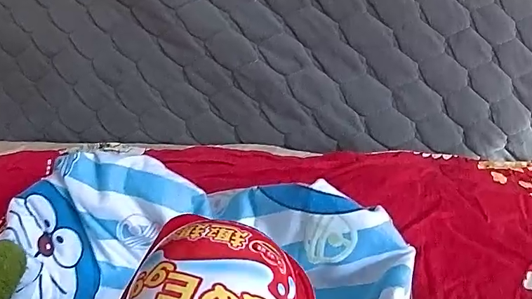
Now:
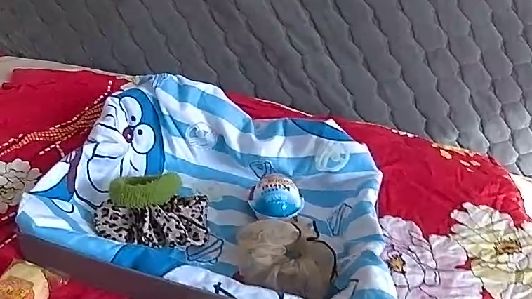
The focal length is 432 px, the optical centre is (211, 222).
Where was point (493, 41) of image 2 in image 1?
[527, 5]
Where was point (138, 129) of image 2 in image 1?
[57, 236]
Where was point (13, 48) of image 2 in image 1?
out of view
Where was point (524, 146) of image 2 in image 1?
out of view
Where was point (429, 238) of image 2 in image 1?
out of view
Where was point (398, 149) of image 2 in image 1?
[433, 184]
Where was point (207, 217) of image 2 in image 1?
out of view
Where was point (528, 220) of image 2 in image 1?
out of view
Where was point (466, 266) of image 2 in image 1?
out of view
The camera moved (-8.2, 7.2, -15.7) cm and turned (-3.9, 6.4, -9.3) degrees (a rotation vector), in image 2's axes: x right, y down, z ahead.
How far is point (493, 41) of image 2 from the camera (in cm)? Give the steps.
Same point in image 1: (527, 5)
Lens distortion: too large to triangulate
Depth by eye ≈ 55.8 cm
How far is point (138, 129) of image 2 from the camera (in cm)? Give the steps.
Same point in image 1: (57, 236)
Lens distortion: too large to triangulate
Depth by eye ≈ 48.6 cm
